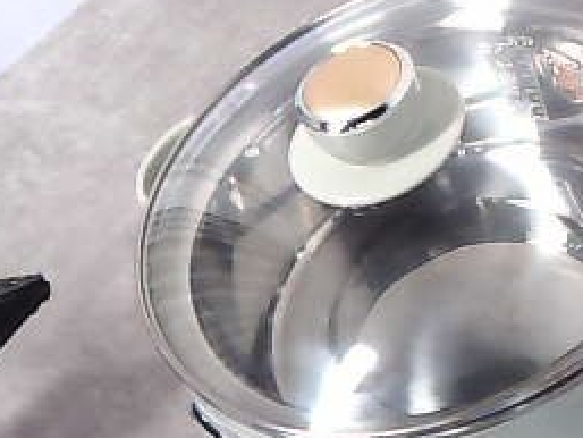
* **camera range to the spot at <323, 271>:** 513 millimetres
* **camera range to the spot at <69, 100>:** 802 millimetres
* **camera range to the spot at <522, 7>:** 456 millimetres
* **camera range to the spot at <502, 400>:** 338 millimetres
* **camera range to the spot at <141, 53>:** 804 millimetres
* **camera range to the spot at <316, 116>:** 379 millimetres
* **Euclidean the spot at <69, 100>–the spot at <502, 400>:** 545 millimetres
